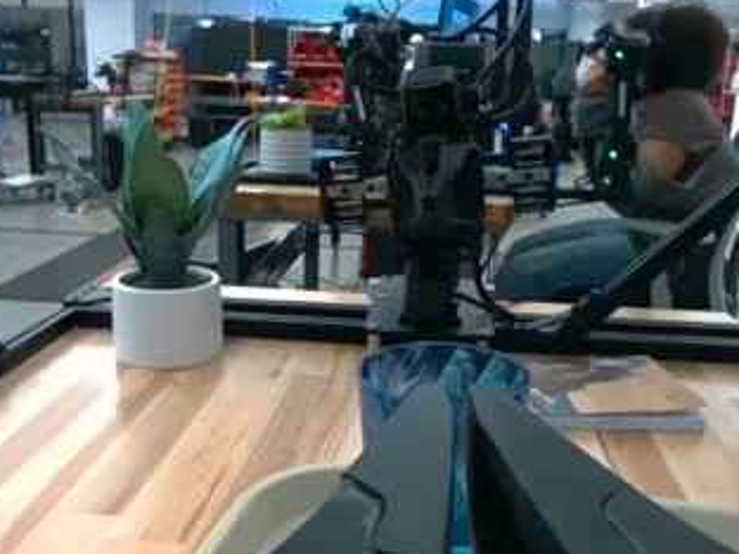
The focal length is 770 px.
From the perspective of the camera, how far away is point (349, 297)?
886 millimetres

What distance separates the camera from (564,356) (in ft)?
2.387

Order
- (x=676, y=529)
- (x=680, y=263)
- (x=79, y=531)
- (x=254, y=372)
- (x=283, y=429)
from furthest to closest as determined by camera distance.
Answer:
(x=680, y=263) > (x=254, y=372) > (x=283, y=429) > (x=79, y=531) > (x=676, y=529)

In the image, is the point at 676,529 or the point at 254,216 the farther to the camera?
the point at 254,216

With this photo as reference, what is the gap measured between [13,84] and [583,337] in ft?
16.870

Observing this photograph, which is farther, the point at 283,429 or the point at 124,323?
the point at 124,323

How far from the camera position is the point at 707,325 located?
2.609 ft

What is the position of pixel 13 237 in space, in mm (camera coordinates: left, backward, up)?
(2120, -4671, 232)

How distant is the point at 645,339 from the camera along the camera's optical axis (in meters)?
0.745

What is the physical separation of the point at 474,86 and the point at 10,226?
4933 mm

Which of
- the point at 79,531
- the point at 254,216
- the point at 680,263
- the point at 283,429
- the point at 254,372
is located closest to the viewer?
the point at 79,531

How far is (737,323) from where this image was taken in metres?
0.792

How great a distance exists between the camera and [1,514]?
45.5cm

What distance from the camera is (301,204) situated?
5.977ft

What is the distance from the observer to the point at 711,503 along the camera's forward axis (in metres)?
0.484

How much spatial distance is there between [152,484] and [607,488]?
466 mm

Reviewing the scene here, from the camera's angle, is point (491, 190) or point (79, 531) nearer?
point (79, 531)

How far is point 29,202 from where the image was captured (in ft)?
17.866

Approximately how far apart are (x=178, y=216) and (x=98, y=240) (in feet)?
14.256

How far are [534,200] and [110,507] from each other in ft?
1.213

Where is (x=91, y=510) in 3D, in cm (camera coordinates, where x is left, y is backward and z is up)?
(16.6, -46.3, -14.0)

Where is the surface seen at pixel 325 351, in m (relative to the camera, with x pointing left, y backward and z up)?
(0.041, -0.740, -0.072)

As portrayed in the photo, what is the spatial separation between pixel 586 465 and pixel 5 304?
12.631 feet
